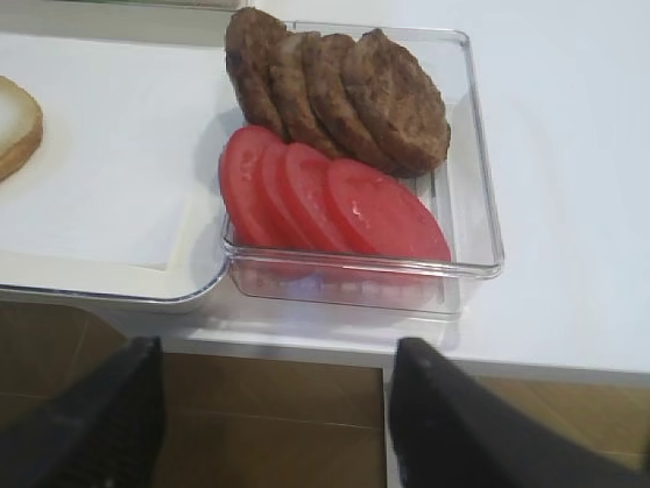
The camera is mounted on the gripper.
> how much do we shift the wrist sideways to center the fingers on the tomato slice seen at column 379, row 214
Use a full sentence.
Centering the tool tip on the tomato slice seen at column 379, row 214 calls for a sideways translation of 2.1 inches to the right.
> Tell me the distance from the viewpoint to the tomato slice seen at column 379, row 214. Use a full sentence.
The distance between the camera and the tomato slice seen at column 379, row 214 comes out to 11.7 inches.
